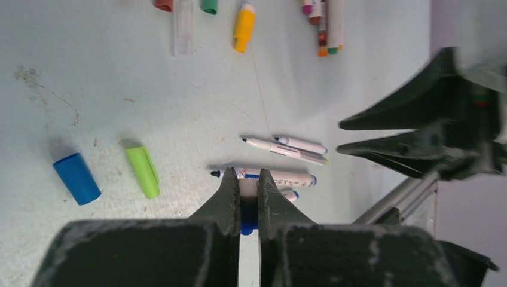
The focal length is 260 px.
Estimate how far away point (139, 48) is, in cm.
18.5
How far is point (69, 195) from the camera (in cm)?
17.0
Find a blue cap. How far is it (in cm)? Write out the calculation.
Position in the image: (73, 170)
Edges: (65, 157), (92, 201)
Apparent size = √((92 − 65)² + (201 − 157)²) = 52 px
Physical size ≈ 3.2 cm
Distance = focal length × physical size / apparent size = 260 × 3.2 / 52 = 16.0 cm
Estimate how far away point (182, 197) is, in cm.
22.0
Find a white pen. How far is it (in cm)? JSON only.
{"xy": [286, 150], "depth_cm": 28.8}
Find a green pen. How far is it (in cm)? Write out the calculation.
Position in the image: (138, 155)
Edges: (135, 148), (155, 196)
Apparent size = √((155 − 135)² + (196 − 148)²) = 52 px
Physical size ≈ 4.0 cm
Distance = focal length × physical size / apparent size = 260 × 4.0 / 52 = 20.0 cm
